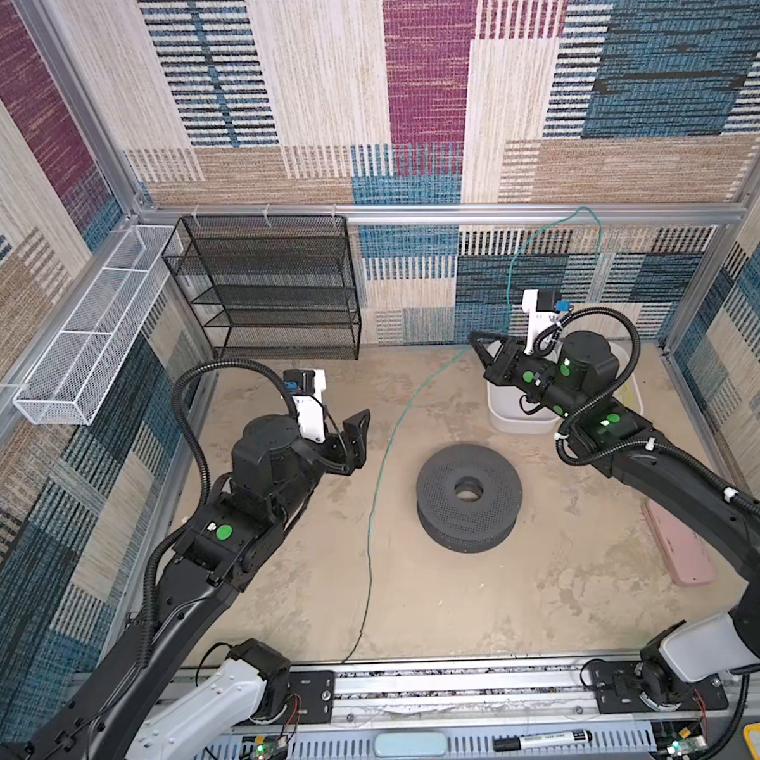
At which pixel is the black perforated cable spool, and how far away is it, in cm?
(484, 524), 86.1 cm
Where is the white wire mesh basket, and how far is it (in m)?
(59, 389), 0.702 m
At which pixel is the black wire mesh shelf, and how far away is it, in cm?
(257, 287), 112.7 cm
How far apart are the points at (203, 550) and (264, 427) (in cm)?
13.2
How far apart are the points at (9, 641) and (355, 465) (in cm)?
53.3
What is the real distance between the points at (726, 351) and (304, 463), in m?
0.968
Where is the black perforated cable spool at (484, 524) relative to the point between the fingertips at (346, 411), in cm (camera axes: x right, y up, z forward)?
22.2, -20.7, 16.2
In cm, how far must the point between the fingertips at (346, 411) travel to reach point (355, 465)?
10.2
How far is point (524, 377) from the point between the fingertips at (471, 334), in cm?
12.3
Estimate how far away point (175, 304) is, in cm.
109.6
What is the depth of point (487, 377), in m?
0.677
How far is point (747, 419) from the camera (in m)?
0.996
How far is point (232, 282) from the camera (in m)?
1.119
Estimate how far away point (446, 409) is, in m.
1.111
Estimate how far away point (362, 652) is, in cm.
79.2
